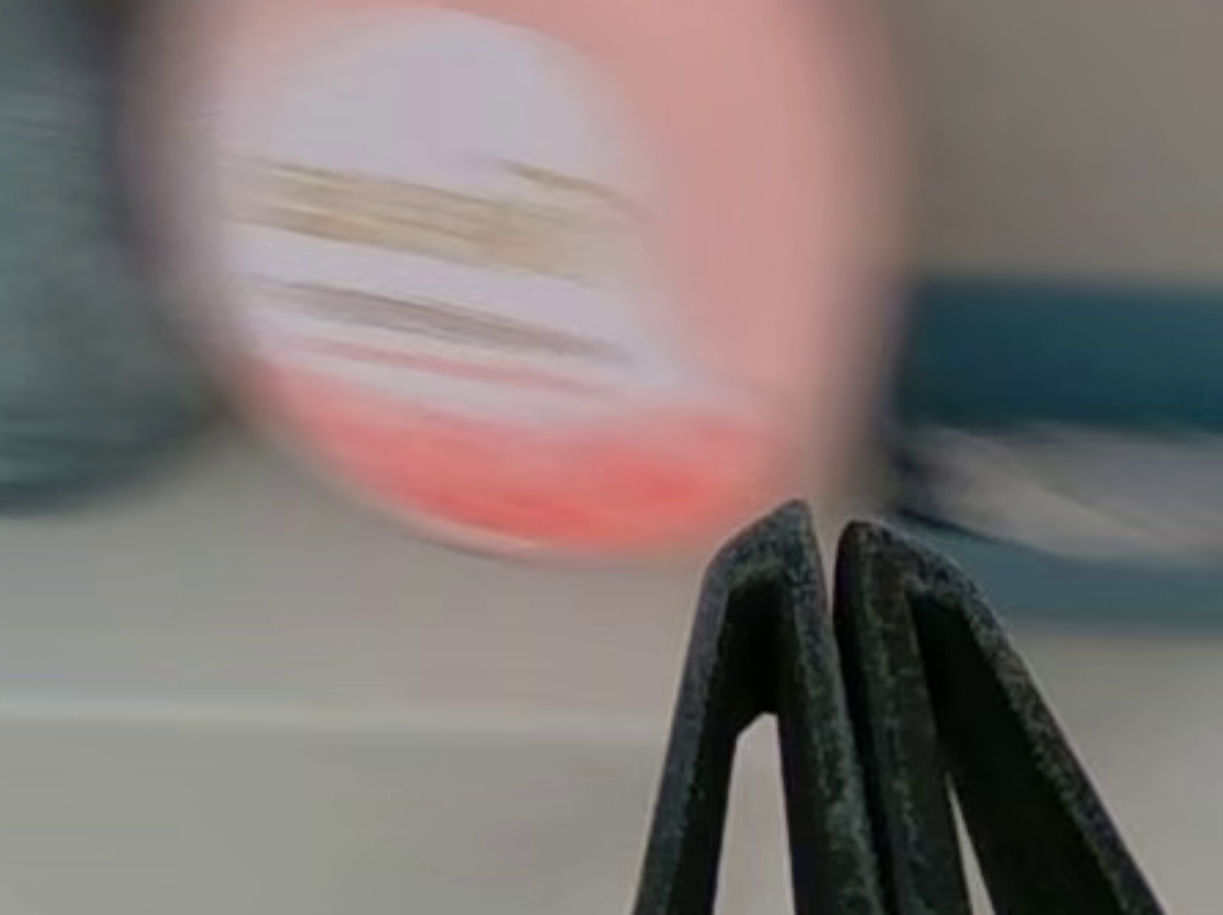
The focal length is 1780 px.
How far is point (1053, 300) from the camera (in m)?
0.359
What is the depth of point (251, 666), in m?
0.304
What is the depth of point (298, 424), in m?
0.307
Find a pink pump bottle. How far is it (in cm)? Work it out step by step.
Pixel: (529, 119)
Opposite edges: (174, 105), (883, 105)
Size in the image = 883 - 174 = 709 px
True size ≈ 10.5 cm
Depth = focal length * true size / size in the image = 1780 * 10.5 / 709 = 26.4 cm
